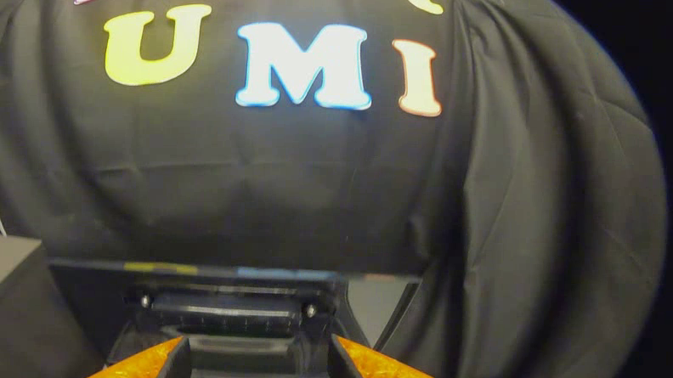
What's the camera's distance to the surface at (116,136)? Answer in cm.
58.5 cm
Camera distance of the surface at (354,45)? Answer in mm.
695 mm
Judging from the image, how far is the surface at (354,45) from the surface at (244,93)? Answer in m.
0.349 m
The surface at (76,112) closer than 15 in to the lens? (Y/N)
N
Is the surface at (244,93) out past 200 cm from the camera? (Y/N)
N
